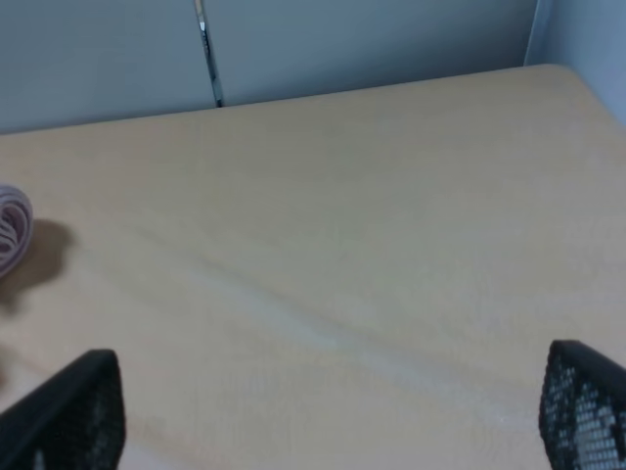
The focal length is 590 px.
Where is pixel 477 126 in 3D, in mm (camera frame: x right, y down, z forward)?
(166, -112, 613)

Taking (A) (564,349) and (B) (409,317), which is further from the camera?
(B) (409,317)

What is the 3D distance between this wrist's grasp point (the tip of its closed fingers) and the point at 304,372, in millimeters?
315

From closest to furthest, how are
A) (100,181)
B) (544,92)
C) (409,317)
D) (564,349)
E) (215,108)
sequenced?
1. (564,349)
2. (409,317)
3. (100,181)
4. (544,92)
5. (215,108)

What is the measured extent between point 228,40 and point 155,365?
0.40 m

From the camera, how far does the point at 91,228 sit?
1.757 feet

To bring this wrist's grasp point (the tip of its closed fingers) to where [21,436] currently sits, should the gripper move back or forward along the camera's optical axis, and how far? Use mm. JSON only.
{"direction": "back", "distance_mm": 35}

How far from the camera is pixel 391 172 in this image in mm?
571

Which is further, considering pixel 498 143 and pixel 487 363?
pixel 498 143

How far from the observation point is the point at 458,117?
625mm

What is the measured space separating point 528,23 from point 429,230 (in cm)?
36.1

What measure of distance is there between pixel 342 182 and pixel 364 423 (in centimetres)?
24.2

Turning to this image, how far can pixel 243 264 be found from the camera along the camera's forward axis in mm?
502

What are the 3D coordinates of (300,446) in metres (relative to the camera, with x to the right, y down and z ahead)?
(-0.009, 0.137, 0.392)

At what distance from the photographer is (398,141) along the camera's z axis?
0.60 m

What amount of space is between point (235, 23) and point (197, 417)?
1.443ft

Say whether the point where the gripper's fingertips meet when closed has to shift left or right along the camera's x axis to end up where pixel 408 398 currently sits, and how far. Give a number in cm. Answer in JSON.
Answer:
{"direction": "right", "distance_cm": 6.2}

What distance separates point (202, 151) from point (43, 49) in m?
0.22

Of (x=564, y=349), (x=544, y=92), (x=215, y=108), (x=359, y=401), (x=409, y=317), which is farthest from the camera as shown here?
(x=215, y=108)

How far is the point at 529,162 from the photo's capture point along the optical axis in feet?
1.88

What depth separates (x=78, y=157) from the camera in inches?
23.97

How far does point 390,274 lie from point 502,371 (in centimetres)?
11.5

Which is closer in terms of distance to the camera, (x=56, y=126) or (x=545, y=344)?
(x=545, y=344)

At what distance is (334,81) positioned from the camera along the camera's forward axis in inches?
28.75

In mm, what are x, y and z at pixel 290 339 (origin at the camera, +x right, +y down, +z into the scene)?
(-18, 77, 447)

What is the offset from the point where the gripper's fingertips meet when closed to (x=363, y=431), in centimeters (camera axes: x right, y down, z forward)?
(2.9, 9.9, 27.6)

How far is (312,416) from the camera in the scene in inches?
15.95
